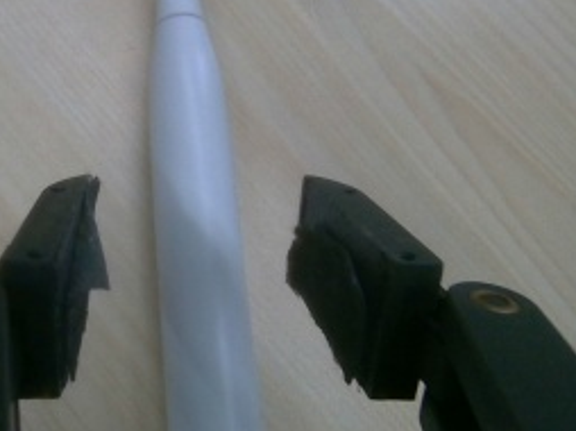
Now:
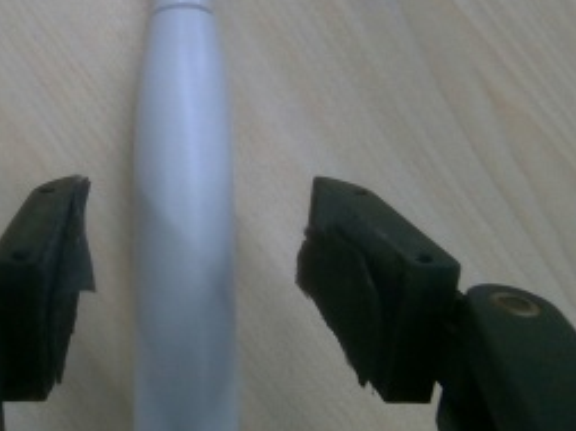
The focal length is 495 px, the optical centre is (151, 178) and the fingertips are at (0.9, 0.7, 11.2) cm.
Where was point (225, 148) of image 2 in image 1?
[224, 132]
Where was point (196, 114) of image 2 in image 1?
[199, 102]
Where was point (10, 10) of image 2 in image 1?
[40, 29]
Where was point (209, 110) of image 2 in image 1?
[209, 98]
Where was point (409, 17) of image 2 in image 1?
[358, 26]
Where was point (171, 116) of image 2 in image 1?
[179, 105]
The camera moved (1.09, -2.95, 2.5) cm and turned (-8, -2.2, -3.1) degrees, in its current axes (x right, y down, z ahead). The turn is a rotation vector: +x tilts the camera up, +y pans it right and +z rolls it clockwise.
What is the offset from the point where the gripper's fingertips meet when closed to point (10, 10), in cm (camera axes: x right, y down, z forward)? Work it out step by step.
Match in image 1: (40, 29)
Lens distortion: small
Corrected for the turn = (40, 29) rotated by (8, 2.2, 3.1) degrees = (65, -54)
Parallax in y = -54 - 10 = -64 px
Pixels from centre = -54 - 178 = -232 px
Depth = (focal length × move down - pixels from centre × move ahead) / parallax = (495 × (-2.95) - (-232) × 2.5) / (-64) = (-1460.25 - (-580)) / (-64) = -880.25 / (-64) = 13.8 cm
Right of the camera = (x - centre x) × depth / focal length = (10 - 151) × 13.8 / 495 = -3.9 cm
Down from the camera = (y - centre y) × depth / focal length = (10 - 178) × 13.8 / 495 = -4.7 cm
Offset = (right, down, depth) - fingertips = (-3.9, -4.7, 13.8) - (0.9, 0.7, 11.2) = (-4.8, -5.4, 2.6) cm
Between the fingers? no
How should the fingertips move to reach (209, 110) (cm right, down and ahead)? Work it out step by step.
Match in image 1: (209, 98)
Lens distortion: small
Corrected for the turn = (209, 98) rotated by (8, 2.2, 3.1) degrees = (237, 28)
Parallax in y = 28 - 110 = -82 px
Pixels from centre = 28 - 178 = -150 px
Depth = (focal length × move down - pixels from centre × move ahead) / parallax = (495 × (-2.95) - (-150) × 2.5) / (-82) = (-1460.25 - (-375)) / (-82) = -1085.25 / (-82) = 13.2 cm
Right of the camera = (x - centre x) × depth / focal length = (209 - 151) × 13.2 / 495 = 1.5 cm
Down from the camera = (y - centre y) × depth / focal length = (110 - 178) × 13.2 / 495 = -1.8 cm
Offset = (right, down, depth) - fingertips = (1.5, -1.8, 13.2) - (0.9, 0.7, 11.2) = (0.6, -2.5, 2.0) cm
Between the fingers? no
